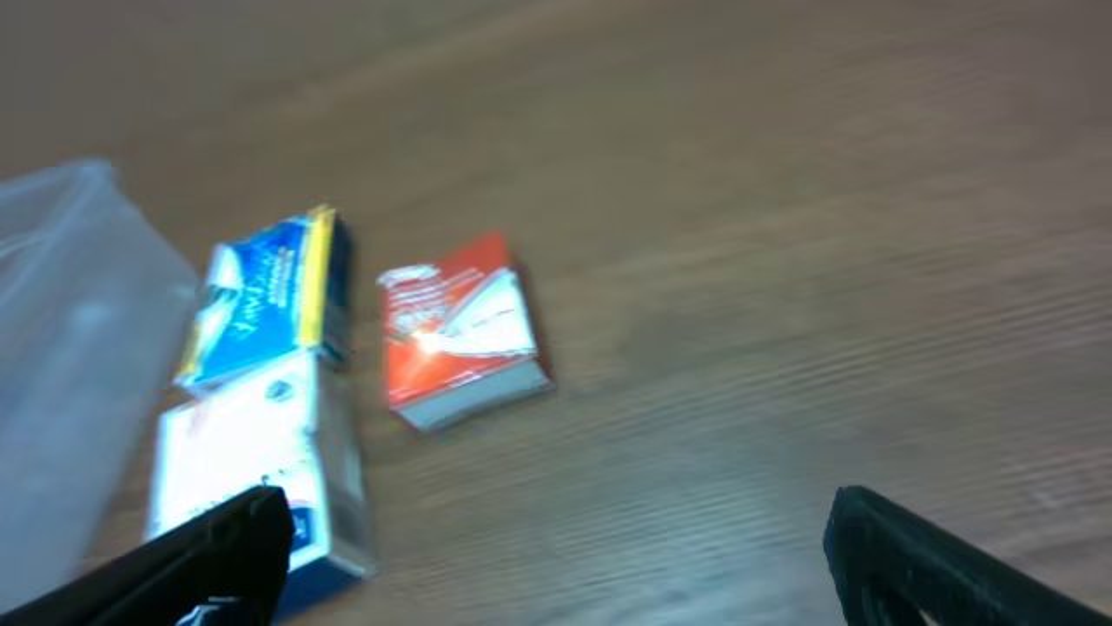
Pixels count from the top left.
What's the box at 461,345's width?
~72 mm

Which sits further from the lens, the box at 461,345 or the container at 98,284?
The container

